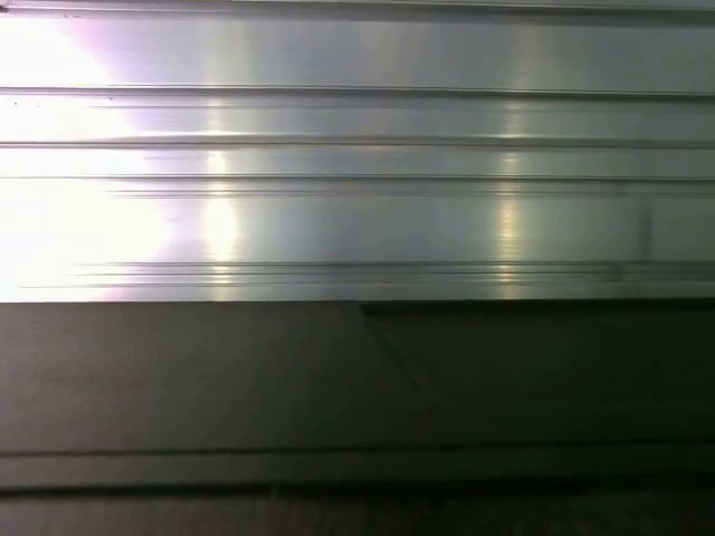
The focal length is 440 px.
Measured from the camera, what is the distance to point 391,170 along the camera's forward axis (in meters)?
0.220

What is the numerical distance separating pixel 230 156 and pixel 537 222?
0.526ft

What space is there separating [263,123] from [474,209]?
114 mm

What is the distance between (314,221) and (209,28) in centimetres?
10.3

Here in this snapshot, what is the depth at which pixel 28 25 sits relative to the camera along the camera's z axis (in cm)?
20.5

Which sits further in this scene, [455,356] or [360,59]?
[360,59]

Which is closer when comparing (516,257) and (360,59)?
(360,59)

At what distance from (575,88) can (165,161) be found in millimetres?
204

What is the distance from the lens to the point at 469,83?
8.36 inches

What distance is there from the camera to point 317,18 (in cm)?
20.7

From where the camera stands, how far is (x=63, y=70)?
20.8cm

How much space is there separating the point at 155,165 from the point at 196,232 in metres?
0.038

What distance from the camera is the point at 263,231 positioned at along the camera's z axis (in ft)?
0.741

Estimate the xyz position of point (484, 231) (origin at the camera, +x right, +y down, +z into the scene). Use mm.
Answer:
(67, -22, 230)

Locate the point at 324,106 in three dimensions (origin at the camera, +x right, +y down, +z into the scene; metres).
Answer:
(-0.015, -0.082, 0.215)

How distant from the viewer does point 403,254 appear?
0.756 ft

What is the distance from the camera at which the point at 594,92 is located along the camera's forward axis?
0.215 m

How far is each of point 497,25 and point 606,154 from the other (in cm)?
8.4

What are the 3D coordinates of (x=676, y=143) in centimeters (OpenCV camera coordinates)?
(16.3, -6.7, 22.2)

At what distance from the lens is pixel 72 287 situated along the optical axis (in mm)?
226

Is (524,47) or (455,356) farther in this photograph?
(524,47)
